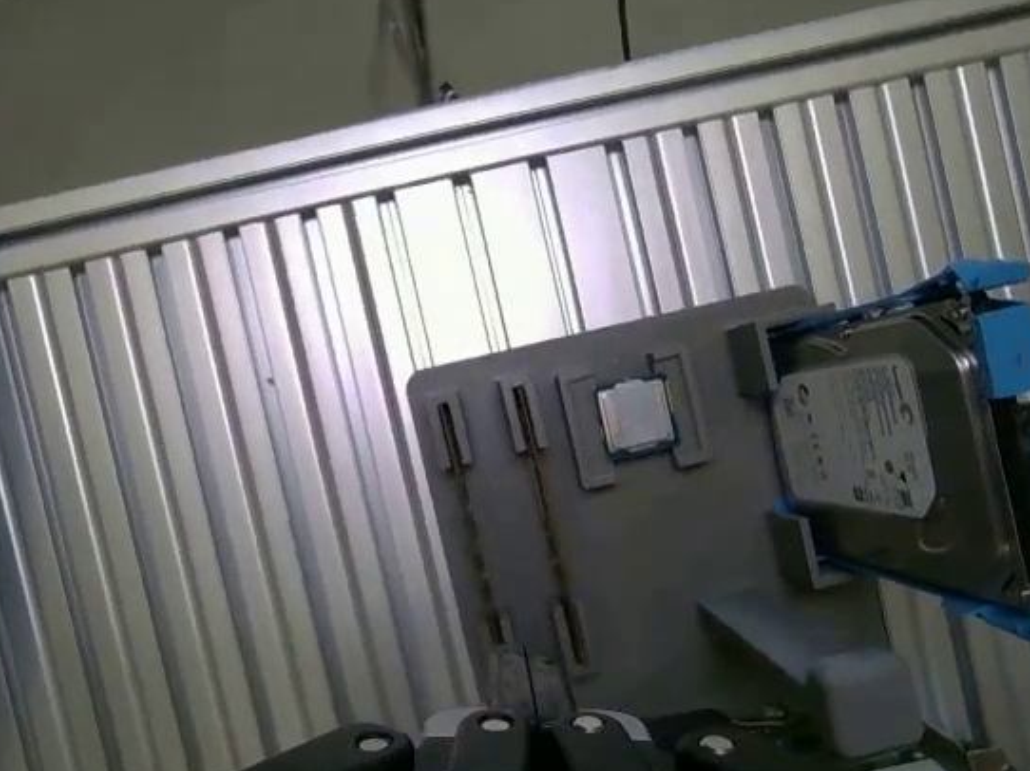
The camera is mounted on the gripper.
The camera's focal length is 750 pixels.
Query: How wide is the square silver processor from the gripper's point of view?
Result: 33 mm
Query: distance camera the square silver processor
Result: 361 mm
